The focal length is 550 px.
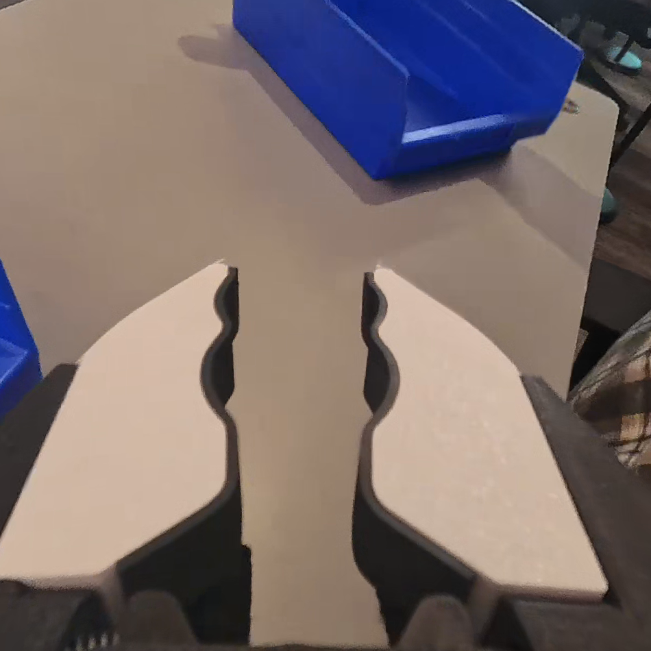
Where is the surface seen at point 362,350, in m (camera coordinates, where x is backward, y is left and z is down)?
(-0.361, -0.023, 0.016)

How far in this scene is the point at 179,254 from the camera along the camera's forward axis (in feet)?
1.218

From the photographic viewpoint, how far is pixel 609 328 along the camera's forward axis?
0.505 metres

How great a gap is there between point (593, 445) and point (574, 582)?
0.94 inches

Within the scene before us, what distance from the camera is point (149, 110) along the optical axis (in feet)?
1.497

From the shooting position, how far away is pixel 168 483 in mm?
73

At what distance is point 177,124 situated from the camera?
454 mm

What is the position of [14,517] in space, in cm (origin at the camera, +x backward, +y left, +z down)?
(-6.7, 3.9, 2.4)

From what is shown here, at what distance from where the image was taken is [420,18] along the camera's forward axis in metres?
0.612

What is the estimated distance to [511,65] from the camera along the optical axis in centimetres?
55.1

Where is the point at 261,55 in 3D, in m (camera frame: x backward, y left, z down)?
(-0.547, 0.065, -0.272)

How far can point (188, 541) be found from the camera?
0.068 metres

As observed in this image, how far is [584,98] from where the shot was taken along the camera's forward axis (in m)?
0.685
